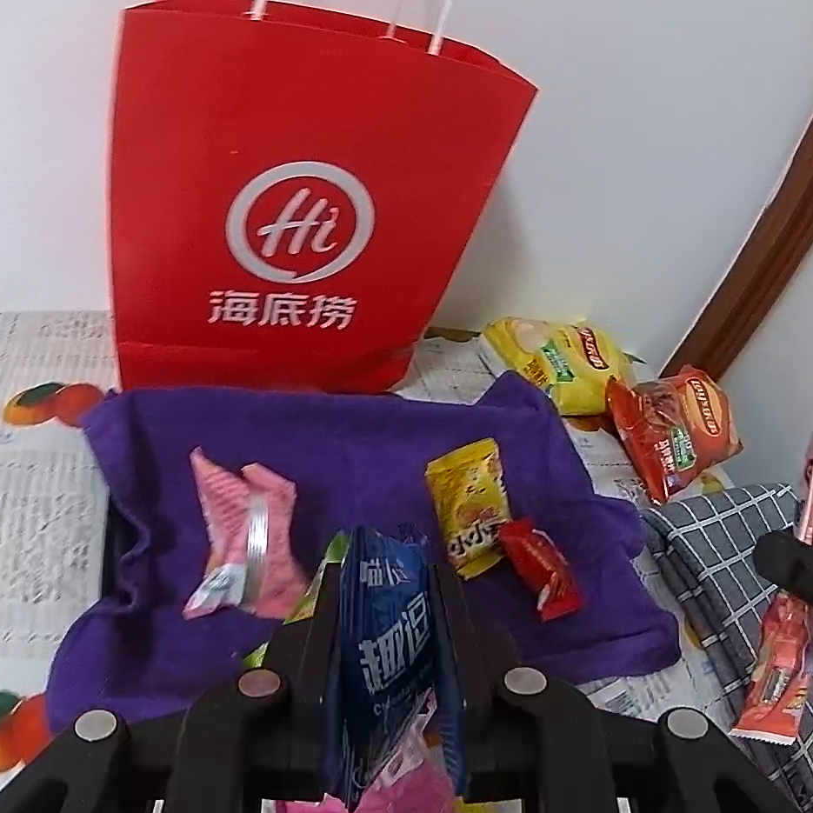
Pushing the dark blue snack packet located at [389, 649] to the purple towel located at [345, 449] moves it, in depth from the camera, farther
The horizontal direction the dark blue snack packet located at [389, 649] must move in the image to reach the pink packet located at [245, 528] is left.
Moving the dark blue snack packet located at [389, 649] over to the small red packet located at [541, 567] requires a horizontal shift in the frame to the right.
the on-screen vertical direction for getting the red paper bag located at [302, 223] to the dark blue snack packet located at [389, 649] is down
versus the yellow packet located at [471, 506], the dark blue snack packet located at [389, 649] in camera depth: closer
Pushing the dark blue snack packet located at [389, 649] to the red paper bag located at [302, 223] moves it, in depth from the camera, farther
